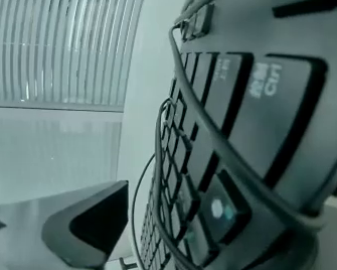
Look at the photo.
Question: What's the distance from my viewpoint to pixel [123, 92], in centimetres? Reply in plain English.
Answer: The distance from the camera to pixel [123, 92] is 40.7 centimetres.

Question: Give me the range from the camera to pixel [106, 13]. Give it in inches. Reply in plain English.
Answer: The camera sees pixel [106, 13] at a depth of 10.9 inches.

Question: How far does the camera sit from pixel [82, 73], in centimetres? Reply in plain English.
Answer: The camera sees pixel [82, 73] at a depth of 33.4 centimetres.

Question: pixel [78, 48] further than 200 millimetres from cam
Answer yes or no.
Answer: yes

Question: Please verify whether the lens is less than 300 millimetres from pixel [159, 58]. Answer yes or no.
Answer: yes

